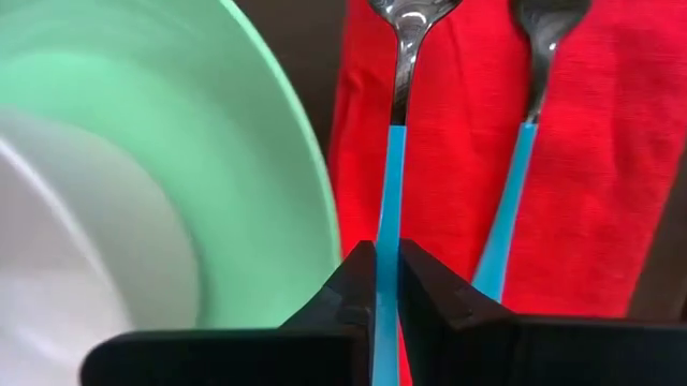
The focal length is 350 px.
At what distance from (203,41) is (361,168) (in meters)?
0.081

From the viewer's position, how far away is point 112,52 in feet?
0.495

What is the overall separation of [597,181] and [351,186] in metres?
0.093

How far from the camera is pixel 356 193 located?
0.468 feet

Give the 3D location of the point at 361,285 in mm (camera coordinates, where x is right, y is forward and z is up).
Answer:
(3, 72, -19)

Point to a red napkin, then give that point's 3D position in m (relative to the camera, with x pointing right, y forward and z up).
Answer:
(451, 161), at (0.040, 0.135, 0.013)

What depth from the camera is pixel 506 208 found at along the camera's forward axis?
0.442 feet

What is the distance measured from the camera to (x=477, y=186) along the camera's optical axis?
0.446ft

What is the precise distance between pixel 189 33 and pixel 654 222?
0.636 feet

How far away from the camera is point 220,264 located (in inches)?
6.38

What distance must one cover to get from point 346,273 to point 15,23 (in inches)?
7.10

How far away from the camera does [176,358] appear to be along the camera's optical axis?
0.115 feet

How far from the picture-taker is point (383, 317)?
99 millimetres

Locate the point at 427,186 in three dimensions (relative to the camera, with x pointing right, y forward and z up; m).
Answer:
(0.031, 0.137, 0.003)

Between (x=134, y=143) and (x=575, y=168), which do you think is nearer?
(x=575, y=168)

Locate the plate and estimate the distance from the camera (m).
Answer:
[263, 161], 0.147 m

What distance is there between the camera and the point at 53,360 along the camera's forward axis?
6.64 inches
